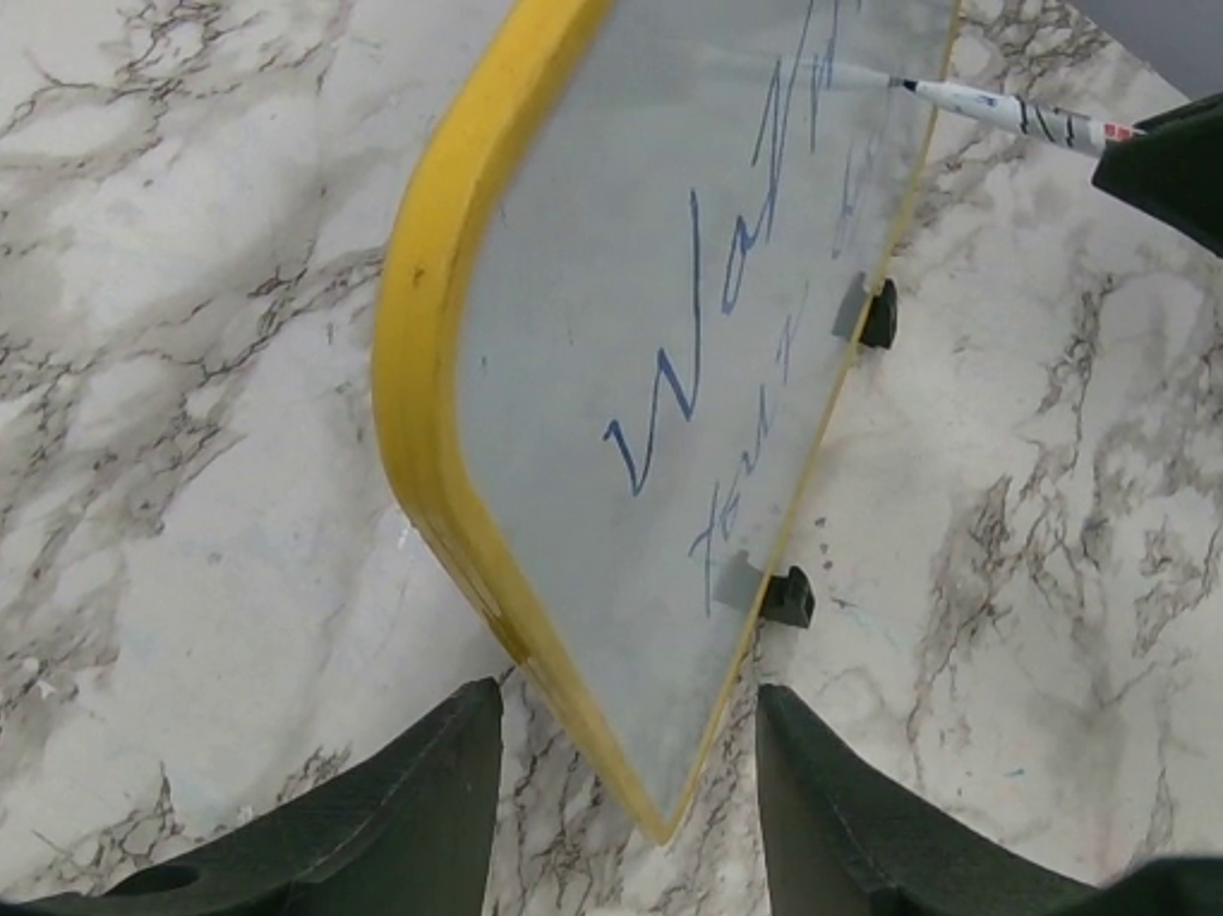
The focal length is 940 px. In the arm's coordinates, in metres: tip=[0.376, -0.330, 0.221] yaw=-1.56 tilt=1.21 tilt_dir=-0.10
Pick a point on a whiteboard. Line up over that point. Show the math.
Whiteboard: pixel (665, 229)
Going straight down, the gripper lands at: (596, 732)
Gap right in the image ~ -0.002 m
Gap up in the image ~ 0.065 m
Image right, in the arm's axes = (cos(yaw), sin(yaw)) = (cos(-1.56), sin(-1.56)) = (0.011, -1.000)
Image up, in the arm's axes = (-sin(yaw), cos(yaw)) = (1.000, 0.011)
Move = gap right * image right + gap up * image up = -0.002 * (0.011, -1.000) + 0.065 * (1.000, 0.011) = (0.065, 0.003) m
New position = tip + move = (0.376, -0.330) + (0.065, 0.003) = (0.441, -0.327) m
Distance to move = sqrt(0.065**2 + 0.003**2) = 0.065 m
Lined up before the move (within 0.02 m)? 0.065 >= 0.02, so no
